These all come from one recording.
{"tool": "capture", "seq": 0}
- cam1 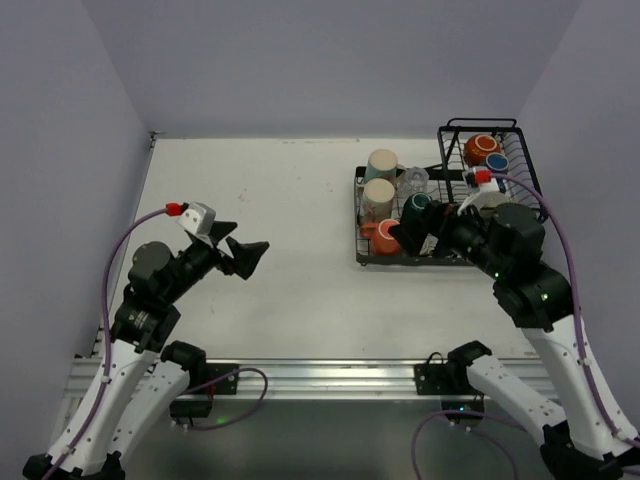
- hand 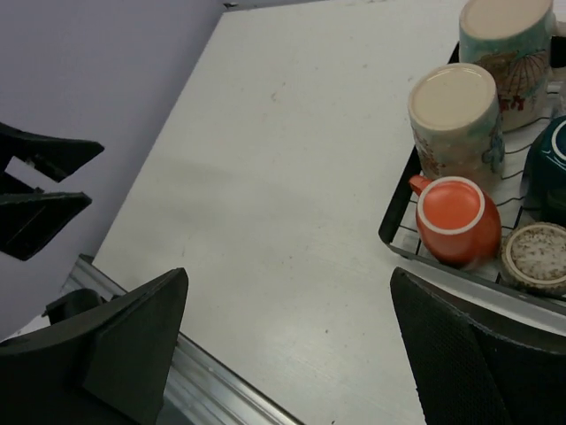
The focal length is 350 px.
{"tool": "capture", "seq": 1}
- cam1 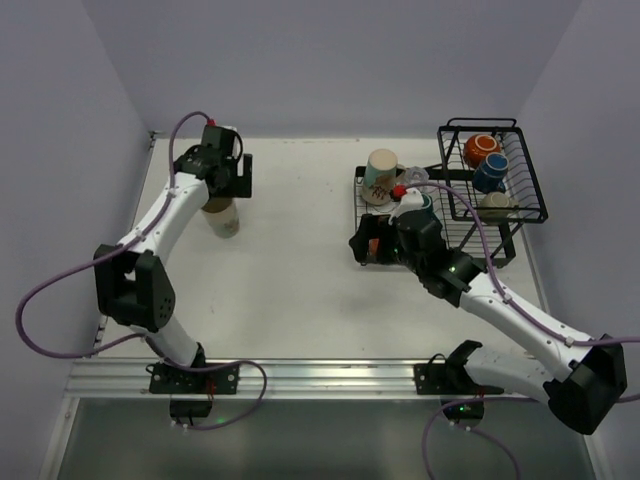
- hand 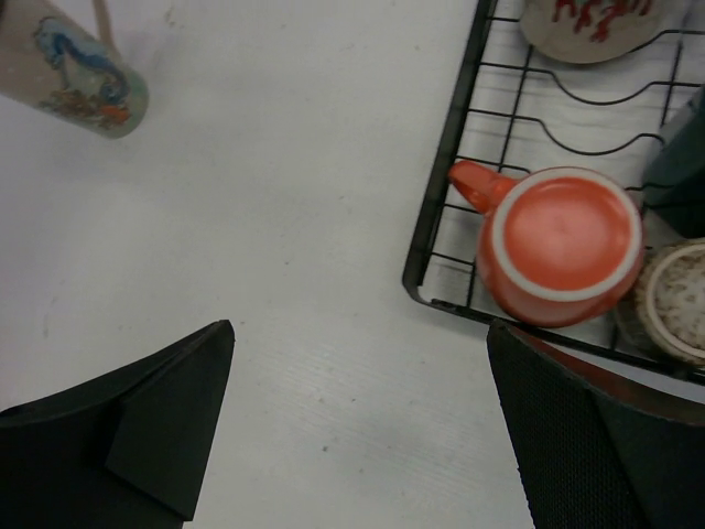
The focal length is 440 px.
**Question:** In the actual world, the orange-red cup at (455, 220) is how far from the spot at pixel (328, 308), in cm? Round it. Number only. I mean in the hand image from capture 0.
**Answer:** 22

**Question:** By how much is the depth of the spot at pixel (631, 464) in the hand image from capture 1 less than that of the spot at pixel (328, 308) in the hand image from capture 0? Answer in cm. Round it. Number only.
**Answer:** 40

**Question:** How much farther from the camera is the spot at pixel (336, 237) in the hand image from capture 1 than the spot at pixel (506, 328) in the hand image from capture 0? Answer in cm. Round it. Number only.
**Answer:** 28

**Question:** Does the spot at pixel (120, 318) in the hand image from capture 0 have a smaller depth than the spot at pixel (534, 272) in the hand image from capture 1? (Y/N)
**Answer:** Y

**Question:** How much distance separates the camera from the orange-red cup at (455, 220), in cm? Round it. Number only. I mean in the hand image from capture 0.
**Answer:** 31

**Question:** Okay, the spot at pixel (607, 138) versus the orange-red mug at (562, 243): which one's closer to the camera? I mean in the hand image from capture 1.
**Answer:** orange-red mug at (562, 243)

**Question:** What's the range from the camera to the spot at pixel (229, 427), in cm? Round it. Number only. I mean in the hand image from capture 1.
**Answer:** 36

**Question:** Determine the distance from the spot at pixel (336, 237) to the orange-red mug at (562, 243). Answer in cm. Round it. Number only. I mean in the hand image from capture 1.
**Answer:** 20

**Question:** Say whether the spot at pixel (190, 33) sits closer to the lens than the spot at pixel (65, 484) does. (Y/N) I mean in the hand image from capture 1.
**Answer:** N

